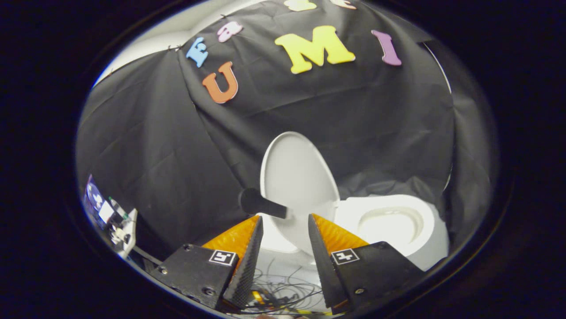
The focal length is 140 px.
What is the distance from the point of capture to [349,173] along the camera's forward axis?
1.120m

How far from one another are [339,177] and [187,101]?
1.537 metres

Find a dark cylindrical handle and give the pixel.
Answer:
[261,204]

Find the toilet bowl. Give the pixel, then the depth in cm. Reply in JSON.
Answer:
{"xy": [393, 221], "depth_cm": 45.8}

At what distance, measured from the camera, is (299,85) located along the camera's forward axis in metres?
0.772

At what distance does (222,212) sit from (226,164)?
20.98 inches

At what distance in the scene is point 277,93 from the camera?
2.770 ft

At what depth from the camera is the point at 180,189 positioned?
911 millimetres

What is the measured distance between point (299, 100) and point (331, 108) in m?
0.219

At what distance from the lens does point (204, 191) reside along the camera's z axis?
1.076 m

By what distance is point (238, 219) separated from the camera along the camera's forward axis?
1.280 metres

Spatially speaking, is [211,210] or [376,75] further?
[211,210]

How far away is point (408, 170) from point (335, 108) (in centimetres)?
83.9

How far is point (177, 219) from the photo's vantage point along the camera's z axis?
2.786ft

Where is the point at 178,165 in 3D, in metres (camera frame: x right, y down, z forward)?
(-0.873, 0.031, 0.903)

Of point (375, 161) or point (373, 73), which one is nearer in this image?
point (373, 73)

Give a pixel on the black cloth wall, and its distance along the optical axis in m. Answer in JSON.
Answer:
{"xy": [168, 146], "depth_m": 0.815}

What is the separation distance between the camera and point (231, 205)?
4.081 ft

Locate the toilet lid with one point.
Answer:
(296,177)

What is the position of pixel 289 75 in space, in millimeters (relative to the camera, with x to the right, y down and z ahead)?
(15, -621, 741)

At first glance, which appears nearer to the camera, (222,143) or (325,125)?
(325,125)
